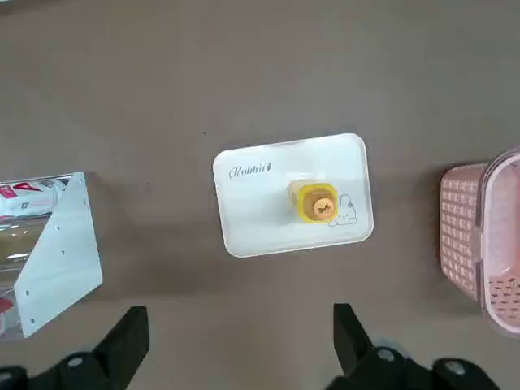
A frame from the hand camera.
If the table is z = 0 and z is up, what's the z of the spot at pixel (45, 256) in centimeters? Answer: 14.9
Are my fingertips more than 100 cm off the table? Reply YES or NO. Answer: NO.
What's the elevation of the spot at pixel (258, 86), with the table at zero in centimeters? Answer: 0.0
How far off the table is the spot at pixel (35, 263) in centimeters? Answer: 17.2
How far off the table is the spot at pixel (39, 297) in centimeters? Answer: 17.9
